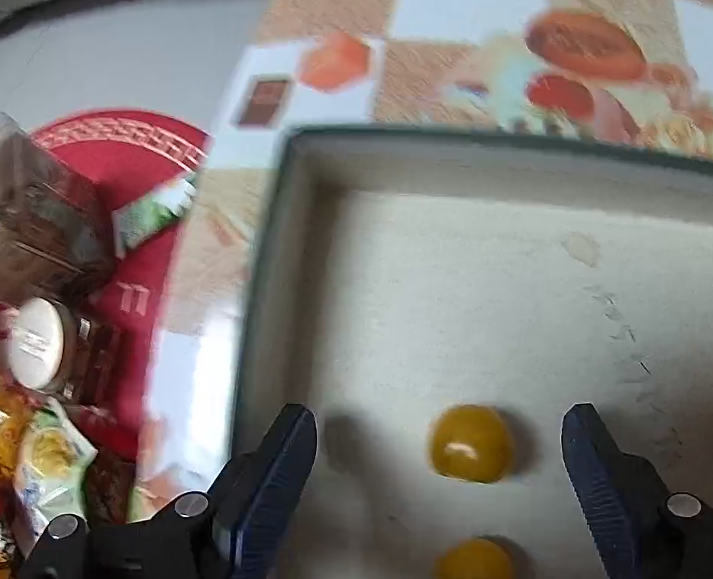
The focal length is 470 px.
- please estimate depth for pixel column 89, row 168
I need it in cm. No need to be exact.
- 44 cm.
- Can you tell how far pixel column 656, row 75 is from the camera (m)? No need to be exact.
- 0.15 m.
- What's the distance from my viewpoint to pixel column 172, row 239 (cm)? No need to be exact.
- 39 cm.
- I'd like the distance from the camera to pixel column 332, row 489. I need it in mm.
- 131 mm.
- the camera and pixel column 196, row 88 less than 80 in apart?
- Yes.
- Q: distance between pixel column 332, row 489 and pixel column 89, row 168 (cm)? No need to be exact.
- 46 cm.
